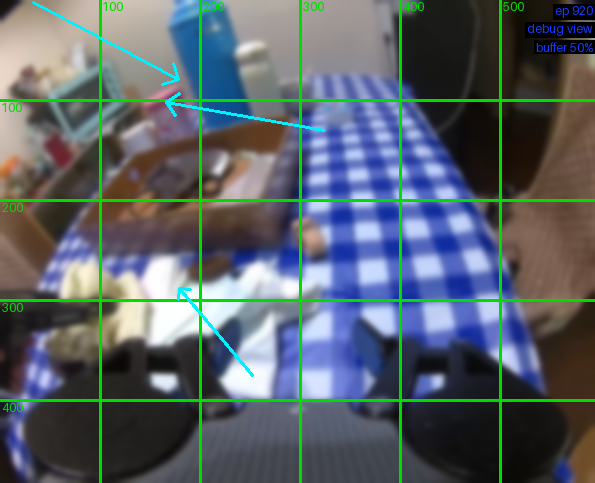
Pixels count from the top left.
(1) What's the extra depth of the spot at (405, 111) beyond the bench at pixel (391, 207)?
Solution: 165 mm
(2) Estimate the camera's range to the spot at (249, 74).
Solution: 421 mm
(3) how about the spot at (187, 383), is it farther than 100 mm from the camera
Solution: no
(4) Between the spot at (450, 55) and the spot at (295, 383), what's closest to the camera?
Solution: the spot at (295, 383)
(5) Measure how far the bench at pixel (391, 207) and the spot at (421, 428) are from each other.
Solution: 297 mm
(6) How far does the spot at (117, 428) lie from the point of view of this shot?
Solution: 41 mm
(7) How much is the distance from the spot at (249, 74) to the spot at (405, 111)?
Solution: 316 mm
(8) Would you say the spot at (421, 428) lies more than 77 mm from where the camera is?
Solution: no
